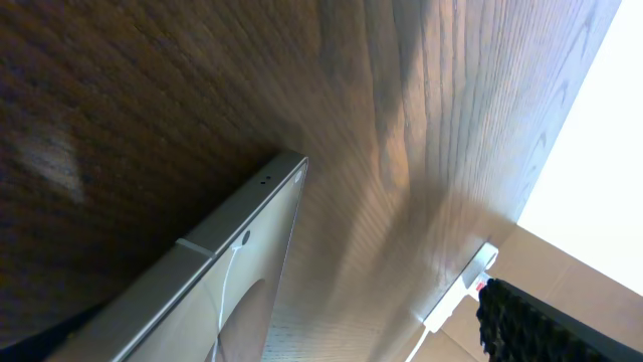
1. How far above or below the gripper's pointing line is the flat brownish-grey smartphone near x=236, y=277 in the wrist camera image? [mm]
up 13 millimeters
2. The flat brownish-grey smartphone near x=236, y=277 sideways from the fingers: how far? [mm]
left 22 millimeters
